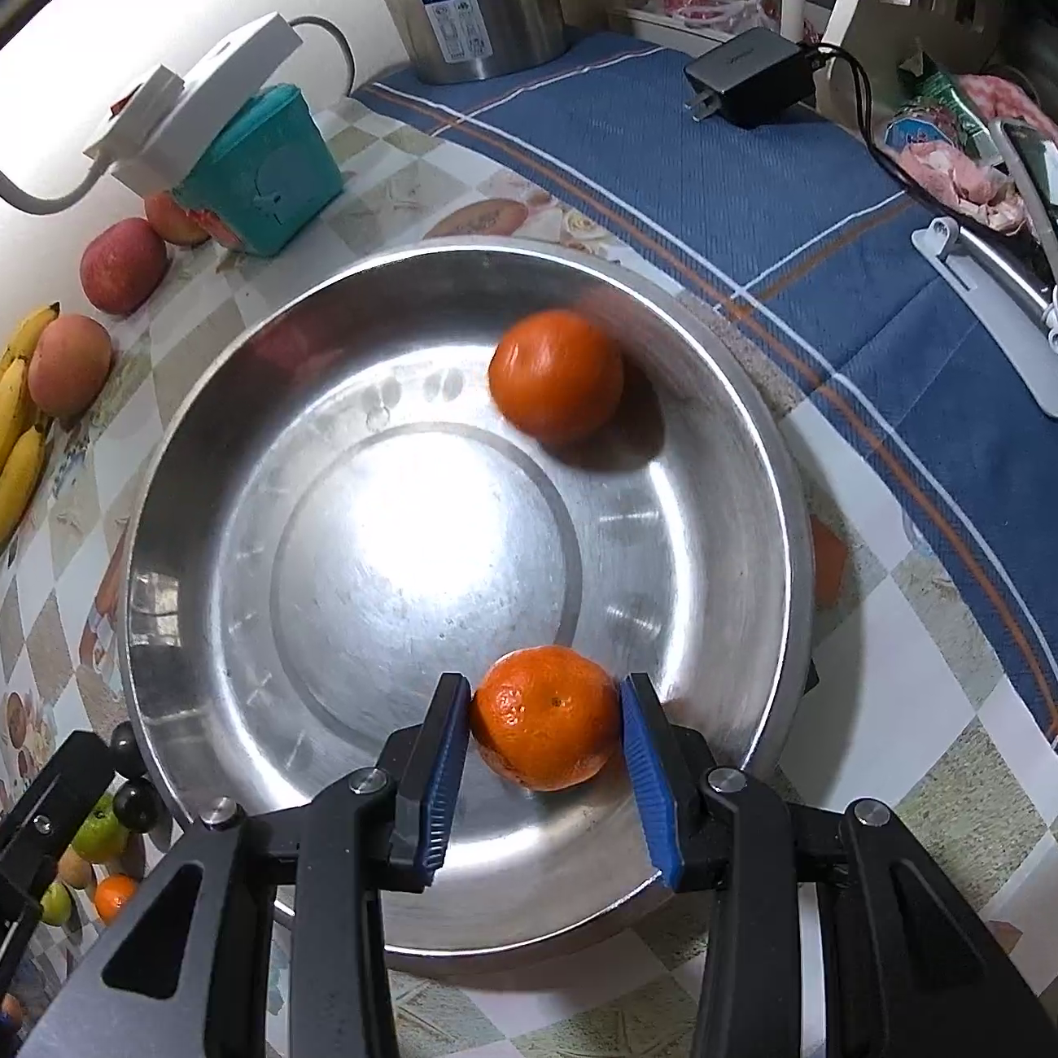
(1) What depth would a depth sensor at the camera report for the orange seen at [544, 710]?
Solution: 108 mm
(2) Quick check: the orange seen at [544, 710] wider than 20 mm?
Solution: yep
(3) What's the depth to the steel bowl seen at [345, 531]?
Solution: 167 mm
